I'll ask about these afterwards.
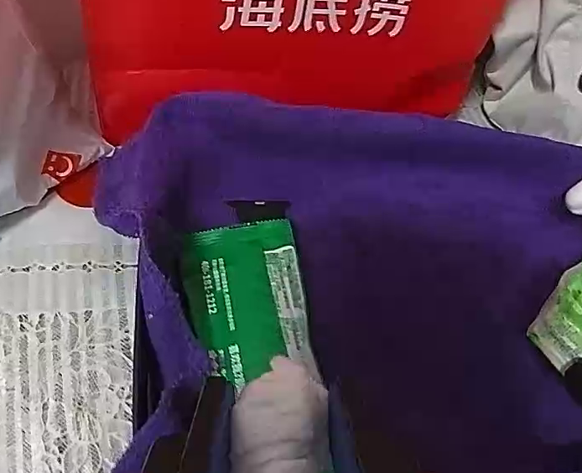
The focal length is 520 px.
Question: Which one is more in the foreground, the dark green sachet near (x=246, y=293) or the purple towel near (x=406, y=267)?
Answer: the dark green sachet

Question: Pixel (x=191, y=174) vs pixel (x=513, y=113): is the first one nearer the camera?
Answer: yep

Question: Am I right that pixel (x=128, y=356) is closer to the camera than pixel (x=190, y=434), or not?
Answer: nope

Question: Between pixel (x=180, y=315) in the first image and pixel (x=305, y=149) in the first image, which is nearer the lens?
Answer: pixel (x=180, y=315) in the first image

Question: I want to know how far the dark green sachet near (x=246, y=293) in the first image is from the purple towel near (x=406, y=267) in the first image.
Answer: 8.7 centimetres

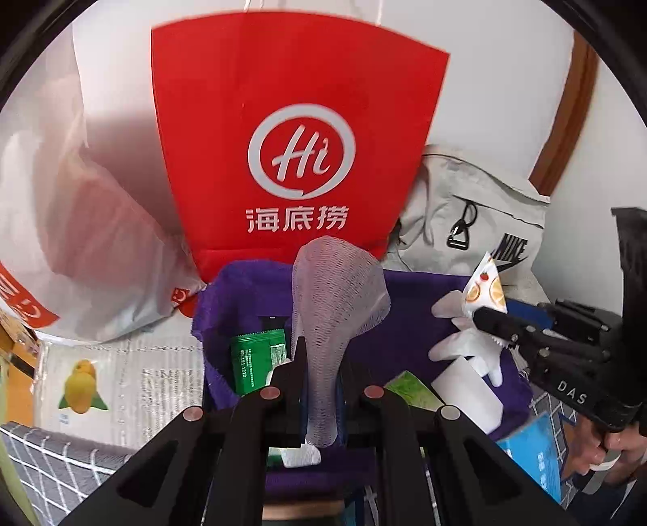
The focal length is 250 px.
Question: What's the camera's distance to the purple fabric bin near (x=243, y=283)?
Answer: 25.0 centimetres

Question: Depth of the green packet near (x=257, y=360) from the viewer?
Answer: 21.6 centimetres

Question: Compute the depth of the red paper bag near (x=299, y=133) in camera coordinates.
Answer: 16.2 centimetres

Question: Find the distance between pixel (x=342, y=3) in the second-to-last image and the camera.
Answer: 23.8 centimetres

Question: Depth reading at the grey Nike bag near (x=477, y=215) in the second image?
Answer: 26.5 centimetres

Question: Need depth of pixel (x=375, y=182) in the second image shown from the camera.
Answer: 21.1 centimetres

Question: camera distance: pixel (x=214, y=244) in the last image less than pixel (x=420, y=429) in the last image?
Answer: nope

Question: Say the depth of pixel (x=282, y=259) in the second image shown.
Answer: 26.6 centimetres

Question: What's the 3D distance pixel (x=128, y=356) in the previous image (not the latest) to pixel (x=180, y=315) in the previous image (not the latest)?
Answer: 4.2 centimetres

